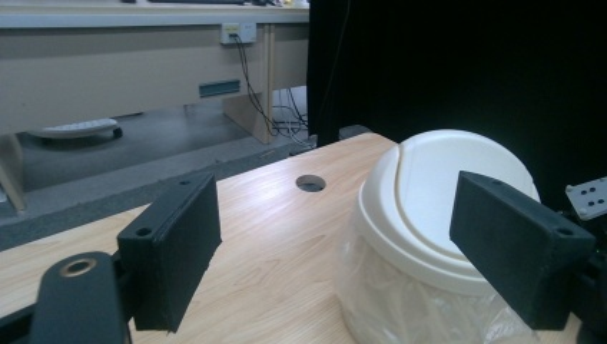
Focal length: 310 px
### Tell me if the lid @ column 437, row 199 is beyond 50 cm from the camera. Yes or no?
no

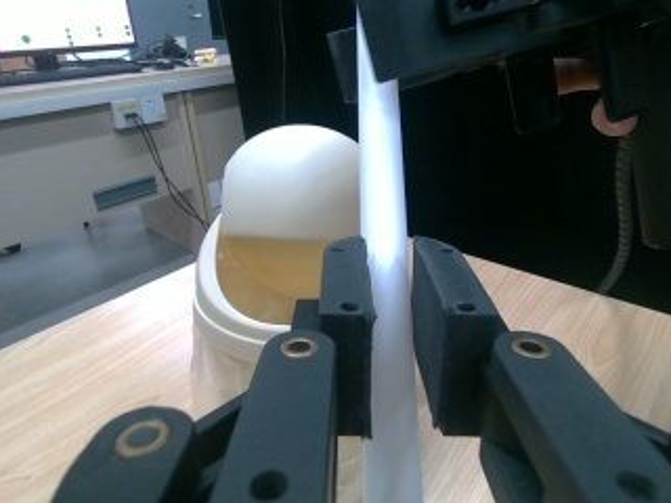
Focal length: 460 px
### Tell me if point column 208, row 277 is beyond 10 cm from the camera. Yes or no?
yes

